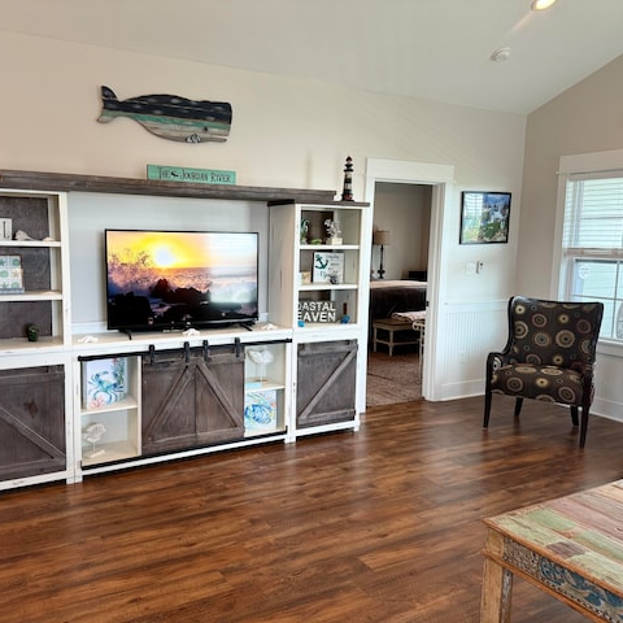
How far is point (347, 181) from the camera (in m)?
4.262
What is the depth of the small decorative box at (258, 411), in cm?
414.5
